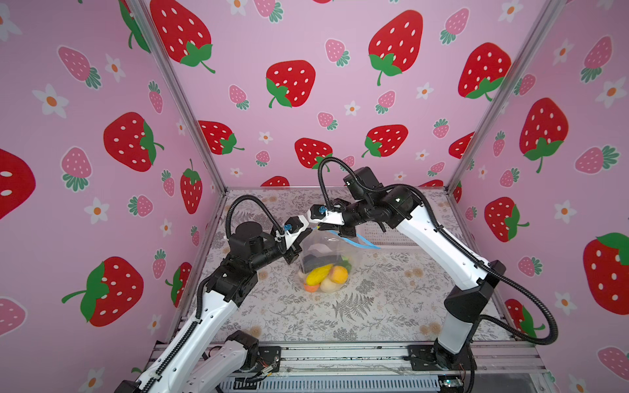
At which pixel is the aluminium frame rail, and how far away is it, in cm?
(304, 369), 74.3 cm
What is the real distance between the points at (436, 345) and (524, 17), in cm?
101.7
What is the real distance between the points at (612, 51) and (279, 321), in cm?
116.2
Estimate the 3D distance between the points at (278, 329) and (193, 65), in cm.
96.0
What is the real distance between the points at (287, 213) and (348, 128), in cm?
47.3
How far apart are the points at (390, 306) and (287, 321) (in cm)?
37.1
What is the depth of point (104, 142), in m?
0.602
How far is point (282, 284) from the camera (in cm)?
92.1
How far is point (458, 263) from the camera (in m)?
0.455
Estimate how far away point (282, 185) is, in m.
1.277
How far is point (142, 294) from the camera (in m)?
0.725
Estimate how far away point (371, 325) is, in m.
0.824
